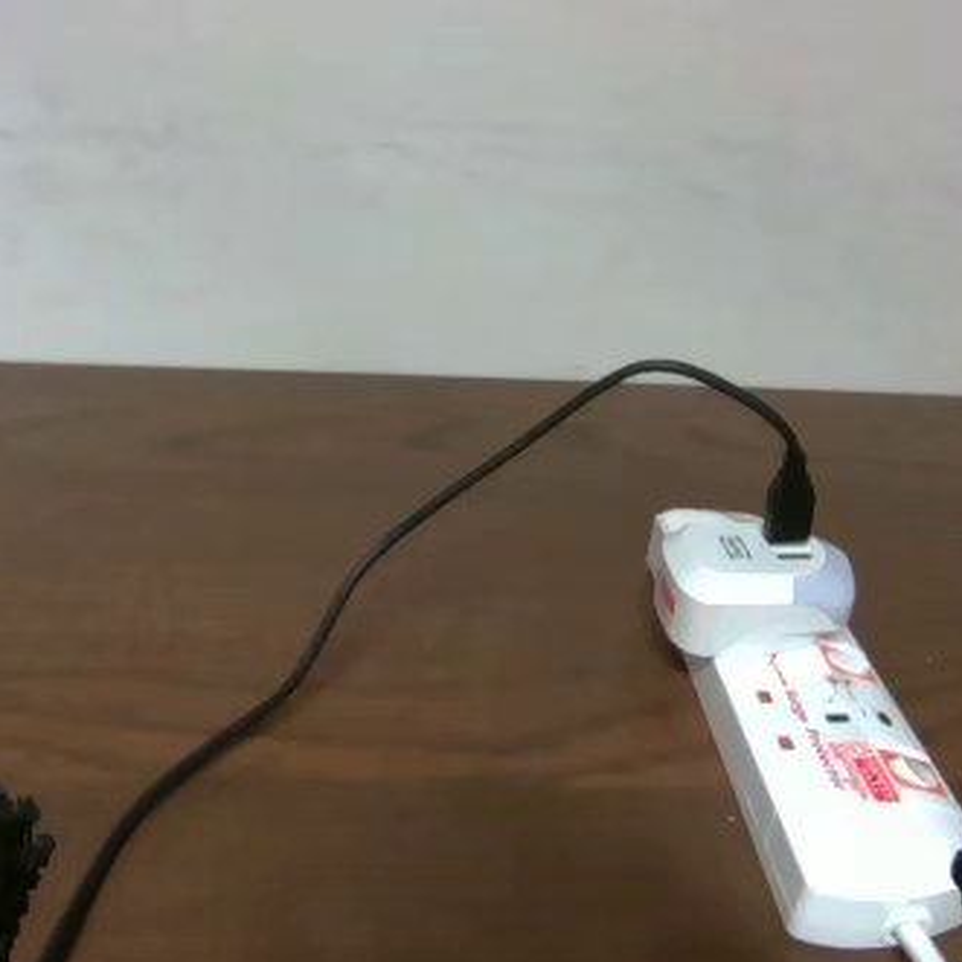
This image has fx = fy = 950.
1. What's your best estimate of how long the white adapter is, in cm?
15.3 centimetres.
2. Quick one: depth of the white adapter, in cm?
29.0 centimetres.
